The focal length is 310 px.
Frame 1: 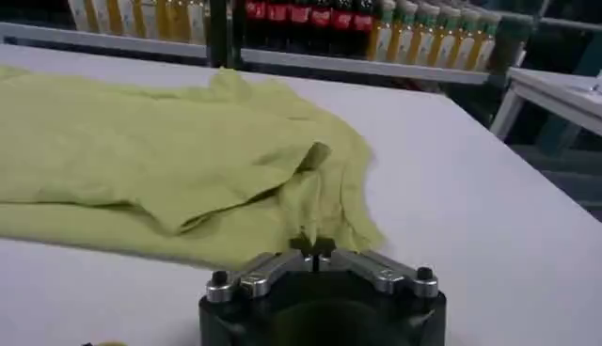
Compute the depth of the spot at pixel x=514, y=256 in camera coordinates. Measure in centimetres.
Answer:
24.3 cm.
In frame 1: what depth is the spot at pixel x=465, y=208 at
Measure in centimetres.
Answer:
28.7 cm.
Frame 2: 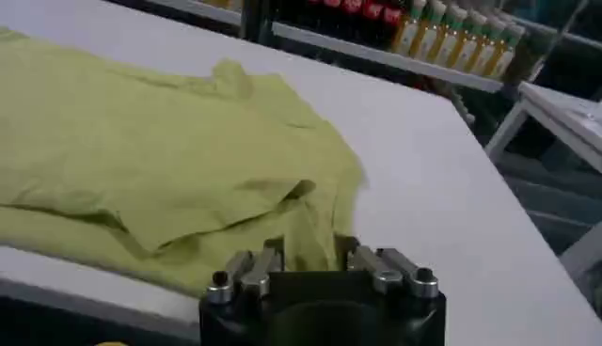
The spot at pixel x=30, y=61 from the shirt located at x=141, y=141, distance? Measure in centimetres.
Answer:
21.6 cm.
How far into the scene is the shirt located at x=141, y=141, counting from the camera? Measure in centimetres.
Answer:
31.7 cm.
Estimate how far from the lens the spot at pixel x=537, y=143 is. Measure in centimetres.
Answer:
227.7 cm.
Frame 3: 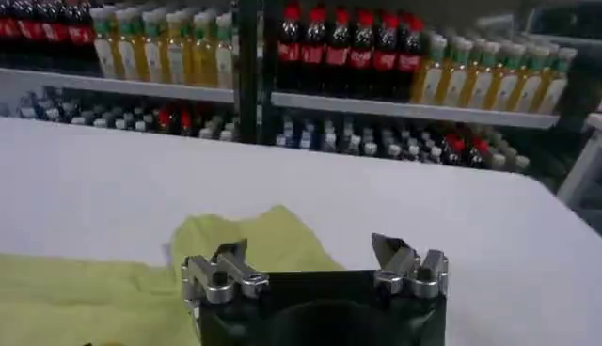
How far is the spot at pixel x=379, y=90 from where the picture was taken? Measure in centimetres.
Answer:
97.1 cm.
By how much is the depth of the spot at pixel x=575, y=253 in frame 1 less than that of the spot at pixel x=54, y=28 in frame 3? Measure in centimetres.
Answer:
65.0 cm.
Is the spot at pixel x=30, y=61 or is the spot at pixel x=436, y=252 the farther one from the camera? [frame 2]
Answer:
The spot at pixel x=30, y=61.
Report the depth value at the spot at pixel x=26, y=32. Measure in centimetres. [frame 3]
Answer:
91.3 cm.
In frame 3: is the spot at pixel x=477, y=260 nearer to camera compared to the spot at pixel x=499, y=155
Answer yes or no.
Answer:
Yes.
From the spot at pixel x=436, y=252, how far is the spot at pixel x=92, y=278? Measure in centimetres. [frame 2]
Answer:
29.2 cm.
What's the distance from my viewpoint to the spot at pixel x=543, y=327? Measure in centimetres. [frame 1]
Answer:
19.4 cm.
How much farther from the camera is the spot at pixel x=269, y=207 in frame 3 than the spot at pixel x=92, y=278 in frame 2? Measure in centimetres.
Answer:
15.1 cm.
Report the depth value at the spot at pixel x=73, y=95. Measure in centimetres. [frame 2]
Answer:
35.2 cm.
